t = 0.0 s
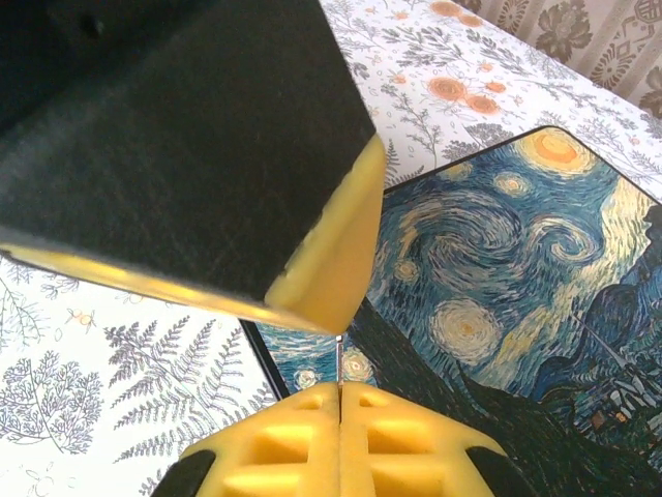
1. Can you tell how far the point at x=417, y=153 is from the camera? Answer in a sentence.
Looking through the camera, the point at x=417, y=153 is about 0.37 m away.
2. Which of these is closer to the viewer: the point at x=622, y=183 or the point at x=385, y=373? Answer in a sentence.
Of the point at x=622, y=183 and the point at x=385, y=373, the shallower in depth is the point at x=385, y=373.
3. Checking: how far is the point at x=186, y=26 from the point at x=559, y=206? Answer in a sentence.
The point at x=186, y=26 and the point at x=559, y=206 sit about 0.23 m from each other.
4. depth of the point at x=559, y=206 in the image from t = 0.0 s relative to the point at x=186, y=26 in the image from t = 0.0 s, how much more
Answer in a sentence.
The point at x=559, y=206 in the image from t = 0.0 s is farther from the camera than the point at x=186, y=26 in the image from t = 0.0 s by 0.18 m.
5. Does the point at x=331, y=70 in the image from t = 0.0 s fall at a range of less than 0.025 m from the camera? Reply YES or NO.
NO
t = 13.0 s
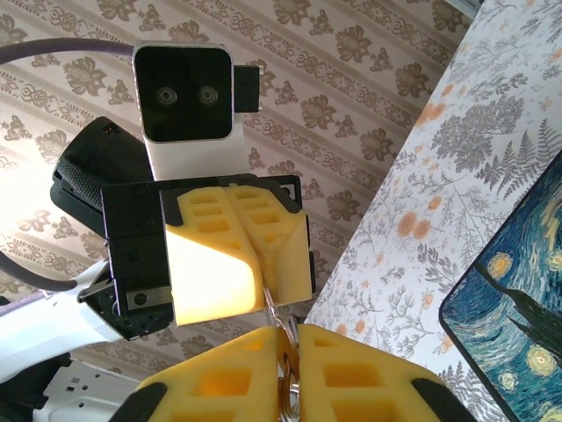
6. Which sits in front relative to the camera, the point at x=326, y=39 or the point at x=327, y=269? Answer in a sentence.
Looking at the point at x=326, y=39 and the point at x=327, y=269, what sits nearer the lens is the point at x=326, y=39.
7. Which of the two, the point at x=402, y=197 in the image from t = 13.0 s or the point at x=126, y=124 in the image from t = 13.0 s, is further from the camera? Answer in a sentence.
Between the point at x=402, y=197 in the image from t = 13.0 s and the point at x=126, y=124 in the image from t = 13.0 s, the one lying at greater depth is the point at x=126, y=124 in the image from t = 13.0 s.
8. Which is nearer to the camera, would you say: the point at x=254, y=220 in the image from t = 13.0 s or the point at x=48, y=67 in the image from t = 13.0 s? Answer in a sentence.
The point at x=254, y=220 in the image from t = 13.0 s and the point at x=48, y=67 in the image from t = 13.0 s differ in depth, and the closer of them is the point at x=254, y=220 in the image from t = 13.0 s.
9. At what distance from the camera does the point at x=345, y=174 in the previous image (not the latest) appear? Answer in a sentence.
Looking through the camera, the point at x=345, y=174 in the previous image (not the latest) is about 0.06 m away.
